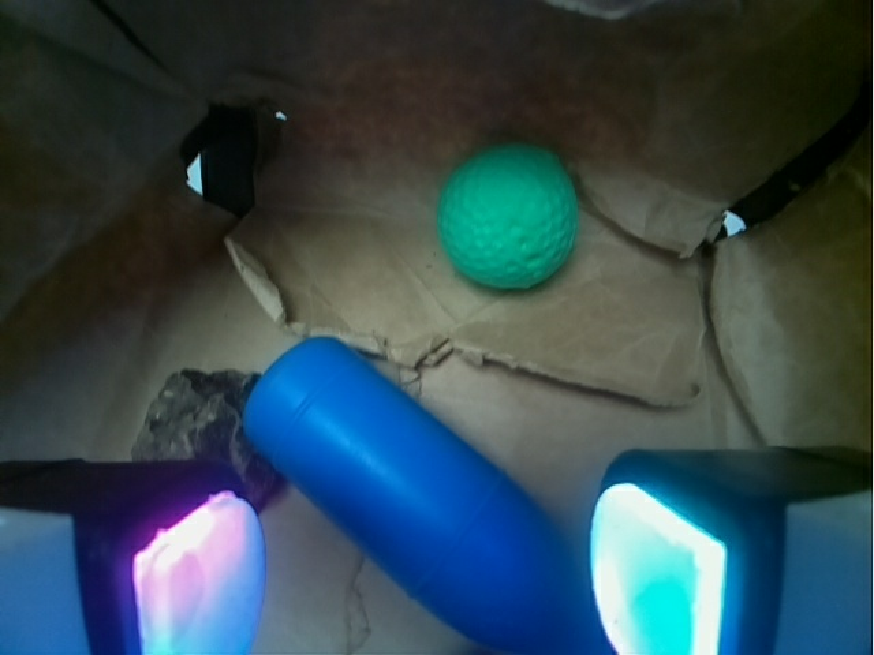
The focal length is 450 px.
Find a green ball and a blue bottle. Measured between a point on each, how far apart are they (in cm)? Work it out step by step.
Green ball: pixel (507, 216), depth ≈ 11.4 cm
Blue bottle: pixel (410, 505), depth ≈ 9.1 cm
Gap across the image ≈ 6.9 cm
Depth gap = 11.4 - 9.1 = 2.3 cm
Total distance = √(gap across the image² + depth gap²) = √(6.9² + 2.3²) = 7.3 cm
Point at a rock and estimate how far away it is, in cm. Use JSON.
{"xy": [198, 415], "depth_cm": 10.5}
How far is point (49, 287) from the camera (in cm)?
10.2
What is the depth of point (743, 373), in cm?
12.2
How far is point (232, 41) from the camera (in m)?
0.088
